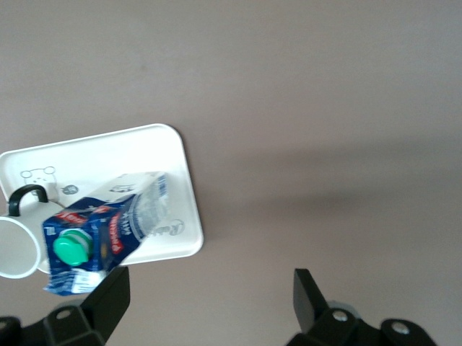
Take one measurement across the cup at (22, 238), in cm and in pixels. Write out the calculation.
True span ≈ 13.7 cm
Endpoints: (11, 277), (39, 185)
Span in pixels = √((39 - 11)² + (277 - 185)²) = 96 px
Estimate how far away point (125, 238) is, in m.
0.32
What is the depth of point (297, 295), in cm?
14.0
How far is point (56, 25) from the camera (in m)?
0.40
